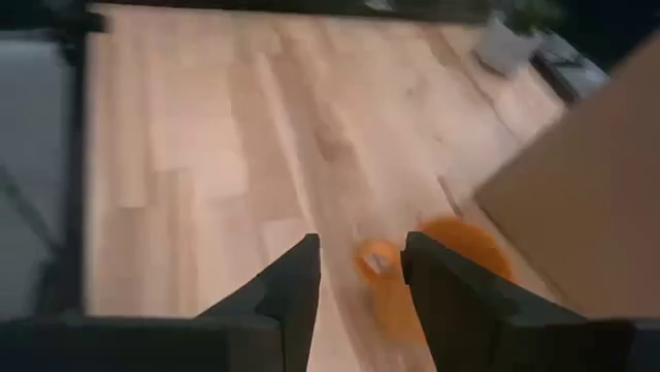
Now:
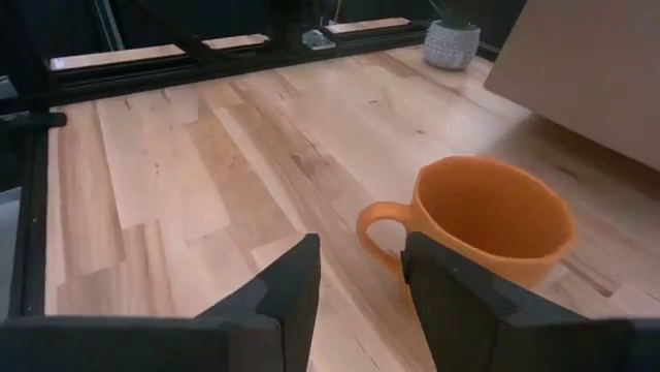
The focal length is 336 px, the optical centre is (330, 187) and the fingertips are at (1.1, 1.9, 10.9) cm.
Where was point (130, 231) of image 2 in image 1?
[163, 175]
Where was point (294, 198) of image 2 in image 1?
[308, 179]
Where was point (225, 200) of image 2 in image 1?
[247, 165]
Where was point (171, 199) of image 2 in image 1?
[200, 150]
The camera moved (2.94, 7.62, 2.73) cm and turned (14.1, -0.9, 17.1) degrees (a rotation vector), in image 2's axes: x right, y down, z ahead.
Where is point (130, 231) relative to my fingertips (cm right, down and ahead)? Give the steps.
Same point in image 1: (163, 175)
Lens distortion: small
Without the rotation = (163, 175) rotated by (-14.1, 0.9, -17.1) degrees = (179, 309)
Disparity in y = 309 - 231 = 78 px
Pixels from centre = 309 - 187 = 122 px
Depth = (focal length × move down - pixels from centre × move ahead) / disparity = (336 × 7.62 - 122 × 2.73) / 78 = (2560.32 - 333.06) / 78 = 2227.26 / 78 = 28.6 cm
Right of the camera ≈ -17.2 cm
Down from the camera ≈ 3.8 cm
From the fingertips = (right, down, depth) - fingertips = (-17.2, 3.8, 28.6) - (1.1, 1.9, 10.9) = (-18.3, 1.9, 17.7) cm
If I closed now, would that point be between the fingertips? no
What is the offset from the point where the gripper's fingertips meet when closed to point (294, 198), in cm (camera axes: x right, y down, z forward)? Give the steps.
Same point in image 1: (308, 179)
Lens distortion: small
Without the rotation = (308, 179) rotated by (-14.1, 0.9, -17.1) degrees = (324, 268)
Disparity in y = 268 - 198 = 70 px
Pixels from centre = 268 - 187 = 81 px
Depth = (focal length × move down - pixels from centre × move ahead) / disparity = (336 × 7.62 - 81 × 2.73) / 70 = (2560.32 - 221.13) / 70 = 2339.19 / 70 = 33.4 cm
Right of the camera = (x - centre x) × depth / focal length = (294 - 330) × 33.4 / 336 = -3.6 cm
Down from the camera = (y - centre y) × depth / focal length = (198 - 187) × 33.4 / 336 = 1.1 cm
From the fingertips = (right, down, depth) - fingertips = (-3.6, 1.1, 33.4) - (1.1, 1.9, 10.9) = (-4.7, -0.8, 22.5) cm
If I closed now, would that point be between the fingertips? no
